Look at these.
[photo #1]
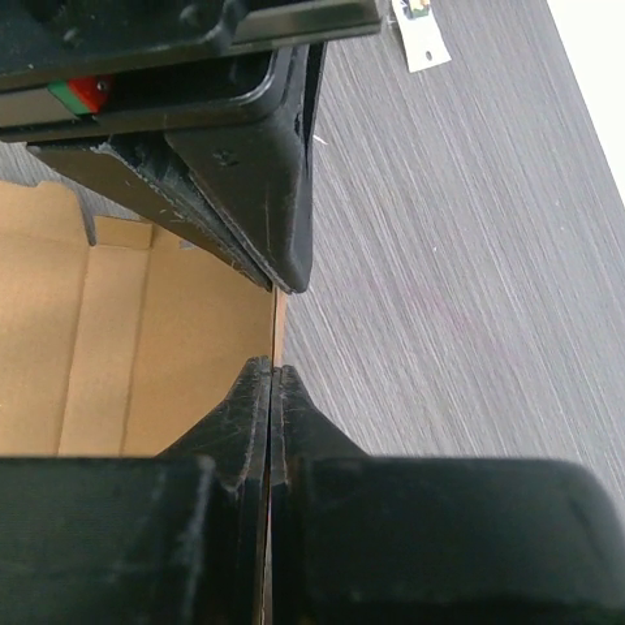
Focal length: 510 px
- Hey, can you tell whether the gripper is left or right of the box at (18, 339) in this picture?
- Right.
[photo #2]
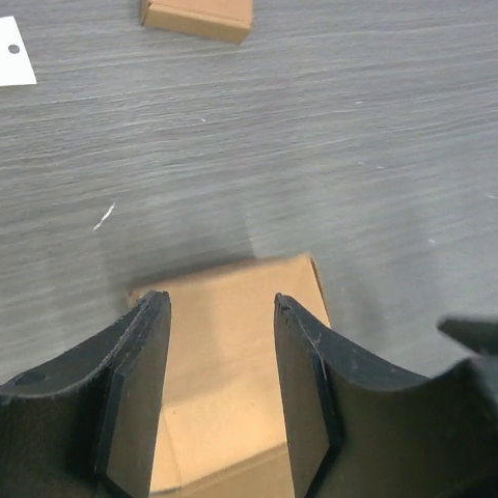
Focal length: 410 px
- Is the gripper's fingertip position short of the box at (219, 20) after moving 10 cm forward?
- Yes.
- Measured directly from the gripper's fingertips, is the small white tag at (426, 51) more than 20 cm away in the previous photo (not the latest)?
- Yes.
